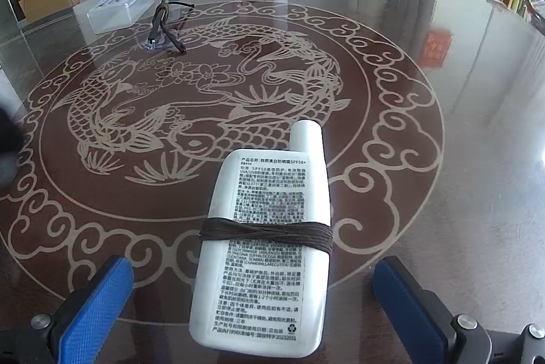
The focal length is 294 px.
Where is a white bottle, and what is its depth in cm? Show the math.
Position in the image: (262, 253)
Edge pixels: (201, 229), (332, 243)
Size in pixels = sqrt((332 - 201)**2 + (243 - 229)**2) = 132 px
Physical size ~ 5.0 cm
Distance from the camera = focal length * physical size / size in pixels = 294 * 5.0 / 132 = 11.1 cm
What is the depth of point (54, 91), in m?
0.221
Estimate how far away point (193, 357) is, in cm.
9.6
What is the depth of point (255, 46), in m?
0.226
